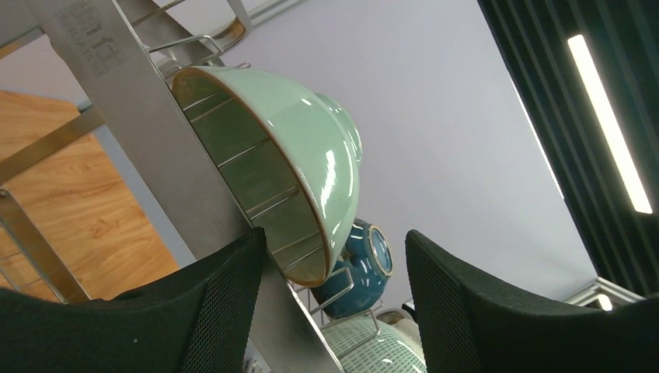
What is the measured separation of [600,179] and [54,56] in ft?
9.308

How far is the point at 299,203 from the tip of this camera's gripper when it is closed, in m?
0.030

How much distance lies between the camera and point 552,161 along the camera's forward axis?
2.634 m

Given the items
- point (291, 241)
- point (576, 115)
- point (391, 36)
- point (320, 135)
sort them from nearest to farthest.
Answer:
point (320, 135)
point (291, 241)
point (391, 36)
point (576, 115)

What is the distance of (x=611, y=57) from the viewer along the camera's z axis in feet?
5.809

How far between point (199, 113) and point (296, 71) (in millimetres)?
675

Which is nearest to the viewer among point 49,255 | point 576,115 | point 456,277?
point 456,277

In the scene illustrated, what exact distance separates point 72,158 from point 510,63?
2802mm

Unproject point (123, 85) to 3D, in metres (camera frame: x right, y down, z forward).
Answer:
(-0.088, -0.043, 0.139)

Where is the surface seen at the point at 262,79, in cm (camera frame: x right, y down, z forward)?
(-3.0, -4.5, 13.8)

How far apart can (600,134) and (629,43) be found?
0.603 metres

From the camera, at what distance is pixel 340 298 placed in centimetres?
35.0

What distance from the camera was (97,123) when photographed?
1.167 feet

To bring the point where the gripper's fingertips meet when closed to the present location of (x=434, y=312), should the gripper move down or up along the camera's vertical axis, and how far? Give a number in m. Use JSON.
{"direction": "down", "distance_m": 0.018}

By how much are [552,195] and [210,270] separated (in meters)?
0.984

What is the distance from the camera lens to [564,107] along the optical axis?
2244 millimetres

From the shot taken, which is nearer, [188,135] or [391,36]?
[188,135]

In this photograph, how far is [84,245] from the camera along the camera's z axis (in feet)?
1.795

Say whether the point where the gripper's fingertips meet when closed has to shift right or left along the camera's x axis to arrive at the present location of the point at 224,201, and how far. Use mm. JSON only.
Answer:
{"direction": "left", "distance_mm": 49}

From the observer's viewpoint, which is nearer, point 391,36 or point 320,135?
point 320,135

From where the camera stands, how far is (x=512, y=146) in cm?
84.4

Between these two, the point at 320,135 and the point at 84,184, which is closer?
the point at 320,135

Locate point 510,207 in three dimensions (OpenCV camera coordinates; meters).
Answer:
(0.453, 0.047, 0.866)

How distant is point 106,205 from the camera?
2.115 ft

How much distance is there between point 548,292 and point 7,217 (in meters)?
1.118

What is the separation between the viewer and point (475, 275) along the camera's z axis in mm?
91

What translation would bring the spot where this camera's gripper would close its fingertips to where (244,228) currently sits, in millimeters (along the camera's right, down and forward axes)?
(-41, -1, 4)
